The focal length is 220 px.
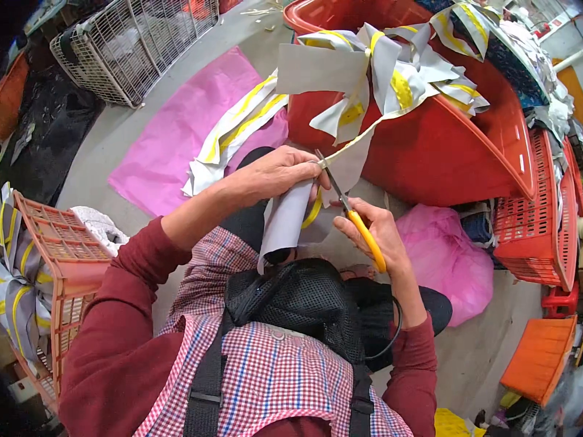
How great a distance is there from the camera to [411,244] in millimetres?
800

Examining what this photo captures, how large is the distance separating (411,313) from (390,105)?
1.102 ft

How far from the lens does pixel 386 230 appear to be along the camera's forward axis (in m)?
0.291

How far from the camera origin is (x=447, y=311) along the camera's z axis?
1.378ft

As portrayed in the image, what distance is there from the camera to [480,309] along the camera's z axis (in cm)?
68.8

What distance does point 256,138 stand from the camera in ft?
2.667

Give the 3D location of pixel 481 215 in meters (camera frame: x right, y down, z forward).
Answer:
(0.747, -0.015, 0.651)

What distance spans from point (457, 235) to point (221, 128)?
3.449ft

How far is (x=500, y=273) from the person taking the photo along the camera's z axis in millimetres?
931

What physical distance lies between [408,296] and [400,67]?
386 millimetres

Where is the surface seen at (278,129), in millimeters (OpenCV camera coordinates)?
(-52, -324, 772)

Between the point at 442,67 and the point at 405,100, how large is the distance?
1.709 feet

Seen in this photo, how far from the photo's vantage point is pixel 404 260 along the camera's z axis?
28.8 centimetres

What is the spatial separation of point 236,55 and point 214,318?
3.653 ft

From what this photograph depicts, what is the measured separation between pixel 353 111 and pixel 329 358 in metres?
0.524

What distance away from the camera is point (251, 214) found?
40.5cm

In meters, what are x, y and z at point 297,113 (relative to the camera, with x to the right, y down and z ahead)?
(0.015, -0.354, 0.699)

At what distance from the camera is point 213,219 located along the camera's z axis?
0.267 meters
